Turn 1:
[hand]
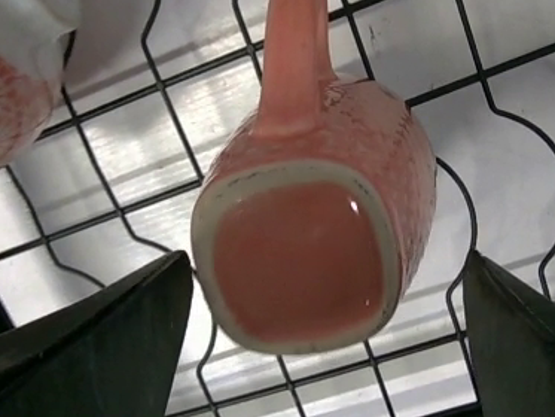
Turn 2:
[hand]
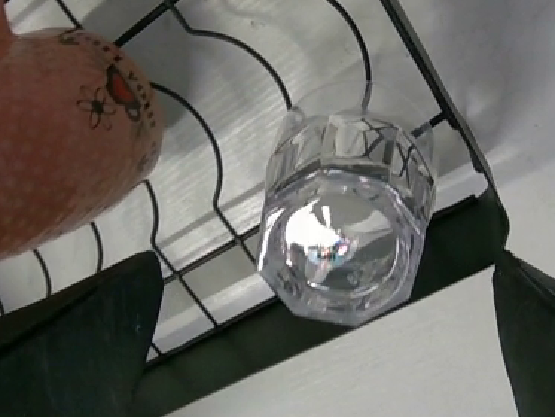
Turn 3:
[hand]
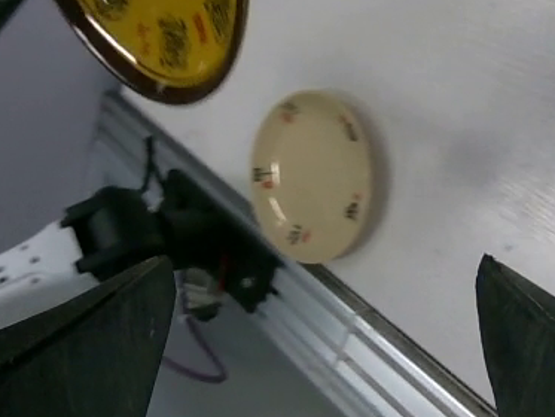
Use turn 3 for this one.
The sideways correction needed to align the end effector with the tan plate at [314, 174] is 0.9 inches to the left.
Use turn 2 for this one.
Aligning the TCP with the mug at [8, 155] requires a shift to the left.
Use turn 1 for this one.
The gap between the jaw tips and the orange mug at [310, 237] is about 1.3 inches.
